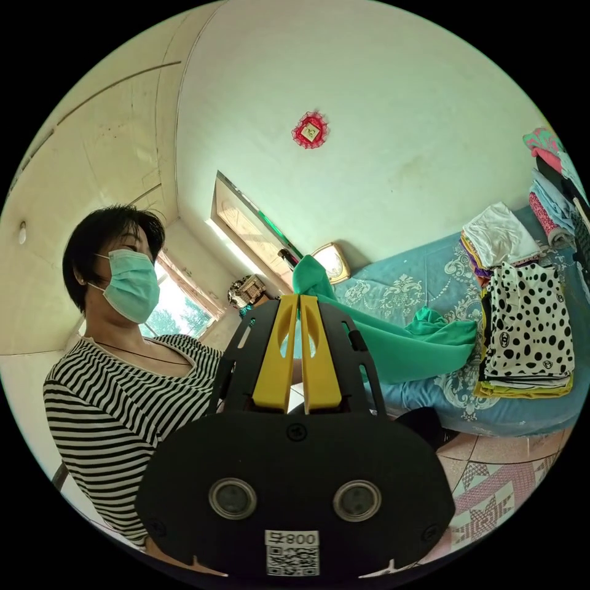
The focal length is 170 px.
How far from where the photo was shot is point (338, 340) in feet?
0.271

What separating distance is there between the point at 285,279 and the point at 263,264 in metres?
0.436

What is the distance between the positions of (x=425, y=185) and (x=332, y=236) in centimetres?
85.4

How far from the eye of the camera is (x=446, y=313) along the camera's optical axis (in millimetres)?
545

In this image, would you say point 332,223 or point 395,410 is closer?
point 395,410

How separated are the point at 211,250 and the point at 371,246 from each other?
3095 millimetres

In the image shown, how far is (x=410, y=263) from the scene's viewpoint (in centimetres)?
95.3

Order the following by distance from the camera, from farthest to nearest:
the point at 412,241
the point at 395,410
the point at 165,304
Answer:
the point at 165,304
the point at 412,241
the point at 395,410

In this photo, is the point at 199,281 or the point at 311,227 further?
the point at 199,281

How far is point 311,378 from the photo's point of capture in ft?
0.219

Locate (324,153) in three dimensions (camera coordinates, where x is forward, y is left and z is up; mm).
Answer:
(914, -190, 994)

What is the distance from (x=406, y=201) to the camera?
851 mm

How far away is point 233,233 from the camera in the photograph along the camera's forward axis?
247.7 centimetres

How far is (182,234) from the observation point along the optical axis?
9.708ft

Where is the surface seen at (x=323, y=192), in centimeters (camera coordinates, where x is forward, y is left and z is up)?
(115.6, -20.3, 82.4)

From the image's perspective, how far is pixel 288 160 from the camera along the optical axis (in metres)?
1.081

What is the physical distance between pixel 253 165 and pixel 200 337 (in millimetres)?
2995

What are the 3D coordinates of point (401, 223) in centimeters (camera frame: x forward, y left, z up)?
(98.0, -71.0, 52.3)

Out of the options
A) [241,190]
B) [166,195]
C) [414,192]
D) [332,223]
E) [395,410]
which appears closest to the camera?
[395,410]

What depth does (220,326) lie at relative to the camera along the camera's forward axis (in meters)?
3.199

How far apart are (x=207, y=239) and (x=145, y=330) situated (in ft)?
7.360

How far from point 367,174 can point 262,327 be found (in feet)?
4.042

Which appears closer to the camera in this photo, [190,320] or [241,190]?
[241,190]
